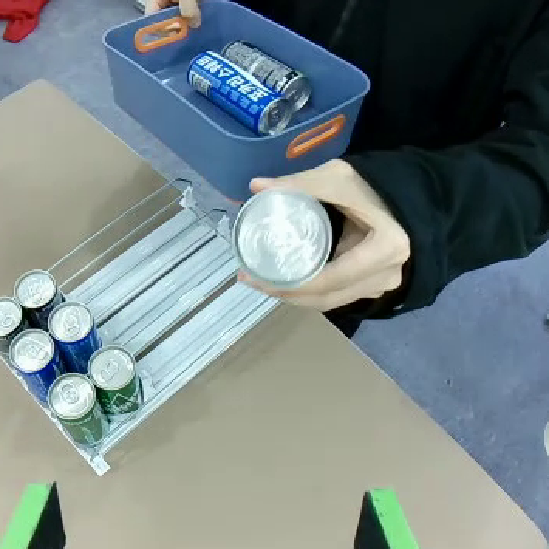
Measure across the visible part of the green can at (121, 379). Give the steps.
Physical size ≈ 4.5 cm
Opposite edges: (97, 386), (137, 375)
Size in pixels = √((137 − 97)² + (386 − 375)²) = 41 px
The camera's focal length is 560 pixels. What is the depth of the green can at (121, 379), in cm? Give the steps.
Depth = focal length × physical size ÷ size in pixels = 560 × 4.5 ÷ 41 = 61.5 cm
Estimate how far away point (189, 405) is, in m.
0.725
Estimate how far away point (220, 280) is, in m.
0.798
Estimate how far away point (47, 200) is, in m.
0.859
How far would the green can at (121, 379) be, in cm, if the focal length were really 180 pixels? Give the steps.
Depth = focal length × physical size ÷ size in pixels = 180 × 4.5 ÷ 41 = 19.8 cm
